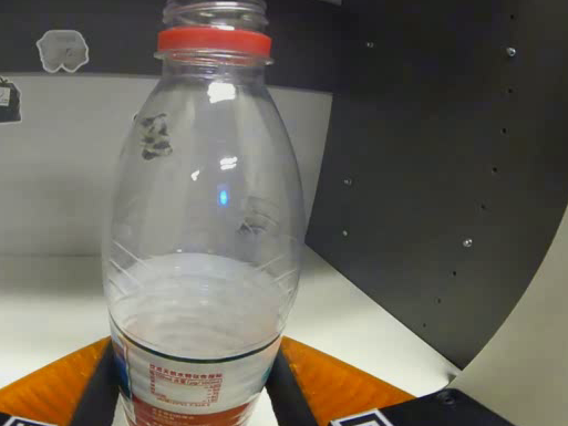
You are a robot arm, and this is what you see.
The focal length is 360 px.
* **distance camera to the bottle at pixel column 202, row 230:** 3.0 in
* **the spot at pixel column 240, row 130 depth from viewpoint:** 3.0 in
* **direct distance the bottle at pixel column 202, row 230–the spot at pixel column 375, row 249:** 11.8 in
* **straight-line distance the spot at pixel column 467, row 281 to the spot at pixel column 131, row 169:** 10.5 in
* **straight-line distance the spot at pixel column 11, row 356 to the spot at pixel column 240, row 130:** 9.7 in
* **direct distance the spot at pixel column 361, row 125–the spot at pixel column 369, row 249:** 5.7 in
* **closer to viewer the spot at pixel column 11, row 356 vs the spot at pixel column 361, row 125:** the spot at pixel column 11, row 356
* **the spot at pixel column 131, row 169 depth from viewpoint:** 3.1 in
